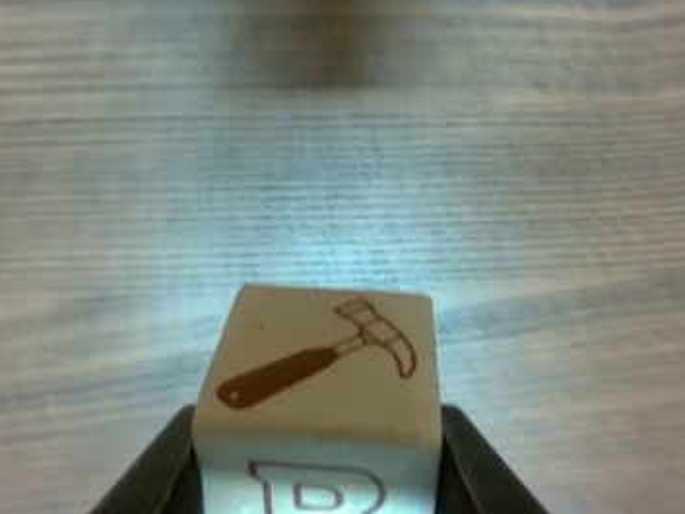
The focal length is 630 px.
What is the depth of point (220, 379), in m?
0.086
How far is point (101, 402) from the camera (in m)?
0.197
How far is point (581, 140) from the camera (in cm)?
15.8
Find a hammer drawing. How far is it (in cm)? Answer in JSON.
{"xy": [264, 381], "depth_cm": 8.5}
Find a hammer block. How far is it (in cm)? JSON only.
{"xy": [315, 417], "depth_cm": 7.9}
